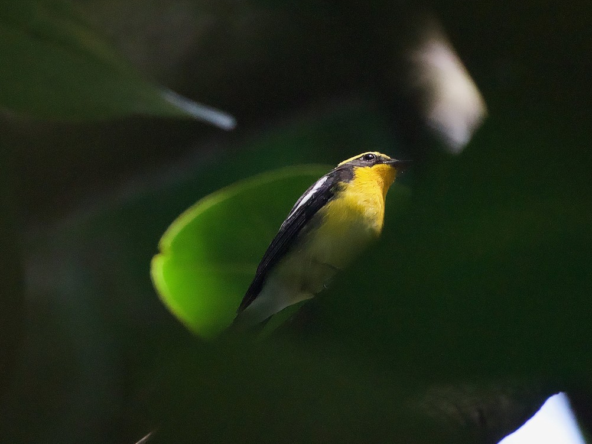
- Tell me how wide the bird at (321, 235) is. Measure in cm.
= 3.8
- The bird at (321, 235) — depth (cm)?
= 44.3
